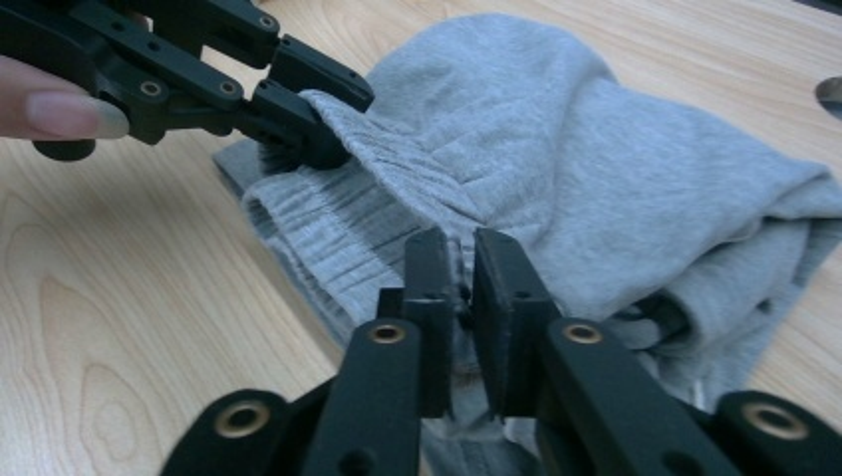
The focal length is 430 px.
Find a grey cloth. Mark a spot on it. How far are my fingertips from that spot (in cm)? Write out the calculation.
Where the fingertips would meet: at (454, 262), depth ≈ 11.2 cm
Grey cloth: at (676, 225), depth ≈ 13.1 cm
Forward = object depth − fingertip depth = 13.1 − 11.2 = 1.9 cm
Right of the fingertips ≈ 7.0 cm
Down from the fingertips ≈ -1.0 cm
Straight-line distance = √(forward² + right² + down²) = √(1.9² + 7.0² + (-1.0)²) = 7.3 cm
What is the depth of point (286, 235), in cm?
14.8
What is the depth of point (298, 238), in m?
0.147
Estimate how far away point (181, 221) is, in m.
0.214
